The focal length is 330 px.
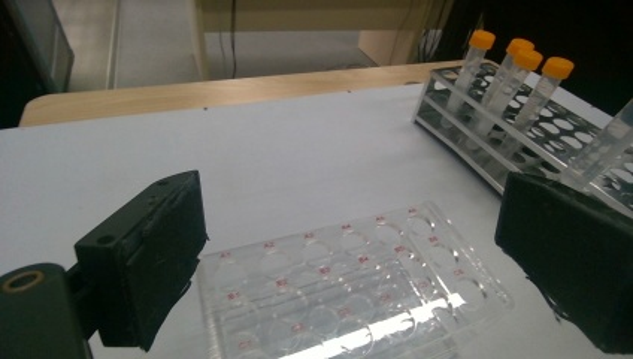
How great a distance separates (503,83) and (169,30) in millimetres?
2483

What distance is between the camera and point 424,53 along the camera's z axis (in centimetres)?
184.4

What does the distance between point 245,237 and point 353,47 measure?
7.805 ft

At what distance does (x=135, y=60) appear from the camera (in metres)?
1.901

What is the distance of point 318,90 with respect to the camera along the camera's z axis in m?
0.503

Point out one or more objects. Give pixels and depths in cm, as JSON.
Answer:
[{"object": "rack", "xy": [479, 126], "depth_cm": 34.2}, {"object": "well plate", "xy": [351, 286], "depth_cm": 17.1}]

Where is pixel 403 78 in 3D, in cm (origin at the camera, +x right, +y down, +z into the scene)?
(15.5, -17.9, 57.2)

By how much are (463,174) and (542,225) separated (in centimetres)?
30.2

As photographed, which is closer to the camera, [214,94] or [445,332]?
[445,332]

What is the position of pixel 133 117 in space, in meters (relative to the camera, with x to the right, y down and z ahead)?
(-0.205, -0.070, 0.362)

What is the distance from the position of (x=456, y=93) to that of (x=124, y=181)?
347 mm

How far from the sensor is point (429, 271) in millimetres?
182

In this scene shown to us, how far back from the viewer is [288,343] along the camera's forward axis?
0.147 meters

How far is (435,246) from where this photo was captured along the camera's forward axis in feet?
0.641

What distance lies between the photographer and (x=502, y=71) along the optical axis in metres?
0.332

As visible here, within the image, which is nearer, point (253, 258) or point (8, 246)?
point (253, 258)

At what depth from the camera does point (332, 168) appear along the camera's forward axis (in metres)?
0.342

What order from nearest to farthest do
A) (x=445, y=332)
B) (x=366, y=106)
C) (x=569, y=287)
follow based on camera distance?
1. (x=569, y=287)
2. (x=445, y=332)
3. (x=366, y=106)
